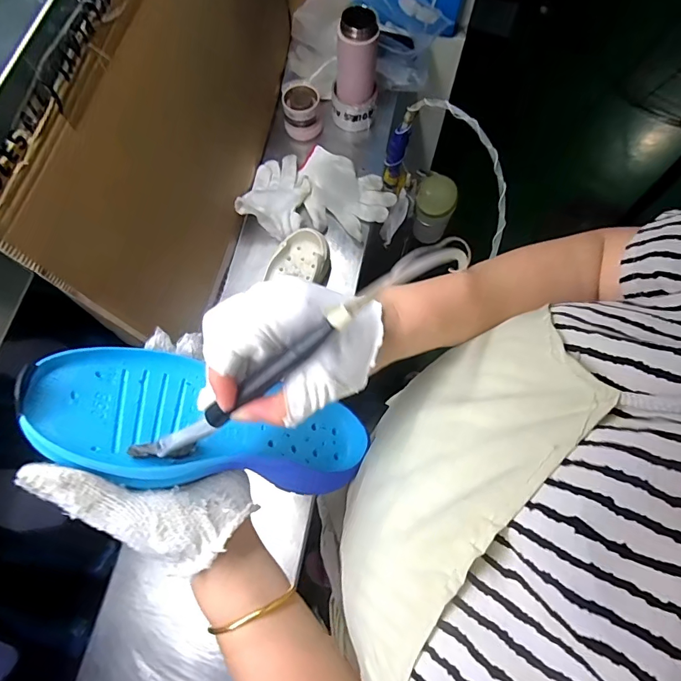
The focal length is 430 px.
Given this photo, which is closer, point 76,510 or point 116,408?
point 76,510

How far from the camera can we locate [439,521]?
8.49 inches

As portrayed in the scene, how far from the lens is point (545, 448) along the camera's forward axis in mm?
202

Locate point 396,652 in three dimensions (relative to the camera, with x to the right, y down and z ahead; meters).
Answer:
(0.026, 0.144, 0.200)

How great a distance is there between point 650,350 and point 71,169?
871 millimetres

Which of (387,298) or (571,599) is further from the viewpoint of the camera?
(387,298)

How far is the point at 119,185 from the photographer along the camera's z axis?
0.80 metres

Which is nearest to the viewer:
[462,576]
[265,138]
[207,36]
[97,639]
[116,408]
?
[462,576]

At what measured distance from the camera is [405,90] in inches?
32.19

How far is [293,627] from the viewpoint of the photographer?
0.28 m

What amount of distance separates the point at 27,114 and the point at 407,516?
369 millimetres

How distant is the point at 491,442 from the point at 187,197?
814mm

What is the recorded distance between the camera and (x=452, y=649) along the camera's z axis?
0.18 metres

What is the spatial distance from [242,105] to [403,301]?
631mm

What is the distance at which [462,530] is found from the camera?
205 millimetres

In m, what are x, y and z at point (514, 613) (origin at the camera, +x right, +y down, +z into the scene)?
(0.073, 0.115, 0.183)

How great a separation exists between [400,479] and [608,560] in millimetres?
121

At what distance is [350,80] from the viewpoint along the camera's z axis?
0.77m

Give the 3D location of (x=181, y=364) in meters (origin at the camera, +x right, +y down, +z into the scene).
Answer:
(-0.119, 0.018, 0.324)

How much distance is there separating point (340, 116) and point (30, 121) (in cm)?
58.4

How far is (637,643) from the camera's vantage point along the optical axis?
0.451ft

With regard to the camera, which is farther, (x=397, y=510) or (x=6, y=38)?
(x=6, y=38)

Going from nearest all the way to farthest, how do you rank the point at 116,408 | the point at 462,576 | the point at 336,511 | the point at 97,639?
the point at 462,576 < the point at 116,408 < the point at 336,511 < the point at 97,639
